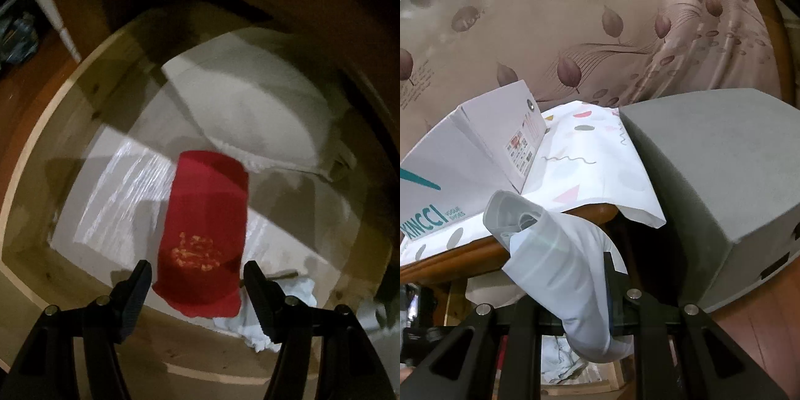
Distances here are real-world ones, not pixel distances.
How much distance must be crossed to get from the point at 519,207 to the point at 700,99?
0.45 metres

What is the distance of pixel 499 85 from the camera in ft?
1.22

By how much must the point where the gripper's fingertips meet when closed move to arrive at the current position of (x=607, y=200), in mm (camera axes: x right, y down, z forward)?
(14, -42, 22)

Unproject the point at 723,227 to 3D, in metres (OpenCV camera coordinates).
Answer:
(0.100, 0.021, 0.128)

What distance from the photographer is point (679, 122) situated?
0.910 ft

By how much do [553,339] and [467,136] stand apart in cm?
30.5

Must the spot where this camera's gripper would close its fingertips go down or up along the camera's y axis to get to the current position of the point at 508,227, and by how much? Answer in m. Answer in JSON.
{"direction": "up", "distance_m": 0.030}

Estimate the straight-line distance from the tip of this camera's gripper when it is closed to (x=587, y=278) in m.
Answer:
0.06

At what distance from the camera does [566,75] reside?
1.295 ft

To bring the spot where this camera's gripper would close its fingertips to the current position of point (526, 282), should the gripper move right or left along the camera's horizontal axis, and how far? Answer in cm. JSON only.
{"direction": "left", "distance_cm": 2.0}

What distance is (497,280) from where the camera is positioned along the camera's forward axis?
0.32 metres

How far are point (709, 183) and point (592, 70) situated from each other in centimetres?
40.4

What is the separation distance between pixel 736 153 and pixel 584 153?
0.19 metres

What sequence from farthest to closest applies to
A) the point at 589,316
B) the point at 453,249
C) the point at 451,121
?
1. the point at 453,249
2. the point at 451,121
3. the point at 589,316

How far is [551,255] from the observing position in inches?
2.56

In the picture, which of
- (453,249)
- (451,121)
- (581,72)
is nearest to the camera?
(451,121)

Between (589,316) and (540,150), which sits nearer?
(589,316)

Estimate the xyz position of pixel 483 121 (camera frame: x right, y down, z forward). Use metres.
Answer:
(-0.111, -0.079, 0.146)

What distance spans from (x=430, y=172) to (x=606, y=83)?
44.7 centimetres

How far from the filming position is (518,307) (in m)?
0.07

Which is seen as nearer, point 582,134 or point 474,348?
point 474,348

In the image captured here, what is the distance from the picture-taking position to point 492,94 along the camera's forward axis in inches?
6.70

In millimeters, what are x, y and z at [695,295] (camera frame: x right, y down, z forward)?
(141, 135, 225)

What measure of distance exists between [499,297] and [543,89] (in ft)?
1.65

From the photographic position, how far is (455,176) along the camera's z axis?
0.504 feet

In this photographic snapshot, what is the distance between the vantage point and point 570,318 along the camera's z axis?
0.215 ft

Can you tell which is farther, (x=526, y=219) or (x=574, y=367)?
(x=574, y=367)
